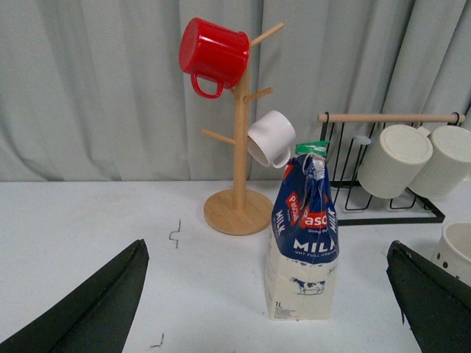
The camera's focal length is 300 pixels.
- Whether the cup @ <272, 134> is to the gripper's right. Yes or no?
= Yes
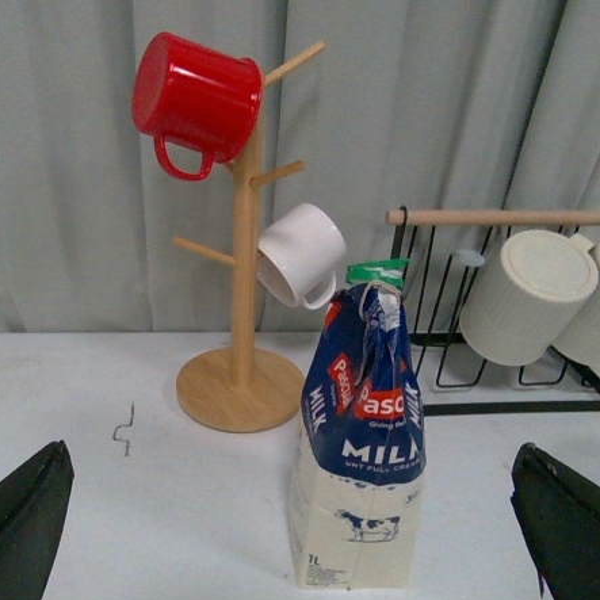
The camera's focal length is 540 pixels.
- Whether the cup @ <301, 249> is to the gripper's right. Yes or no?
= Yes
